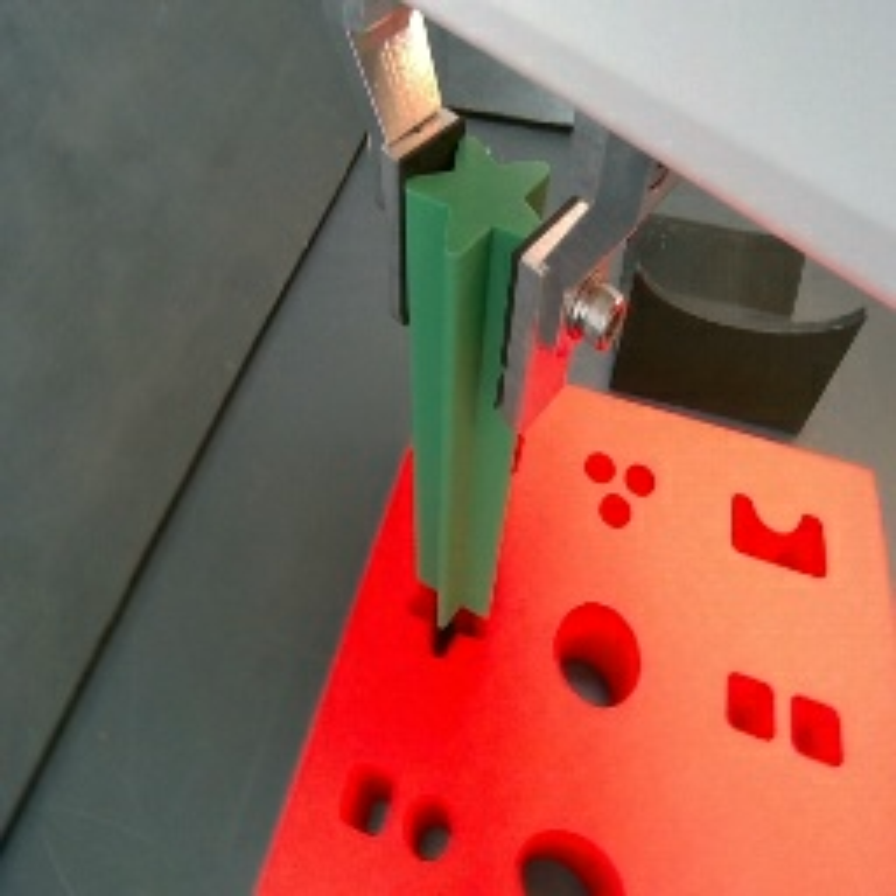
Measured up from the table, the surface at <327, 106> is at 0.03 metres.
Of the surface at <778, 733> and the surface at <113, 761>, the surface at <778, 733> is higher.
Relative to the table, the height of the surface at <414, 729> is 0.05 metres.
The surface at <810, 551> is 0.04 metres above the table.
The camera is 0.28 metres above the table.
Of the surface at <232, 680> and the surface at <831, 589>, the surface at <232, 680> is lower.
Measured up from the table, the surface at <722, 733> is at 0.05 metres.
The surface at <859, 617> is 0.05 metres above the table.
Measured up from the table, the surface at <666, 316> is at 0.05 metres.
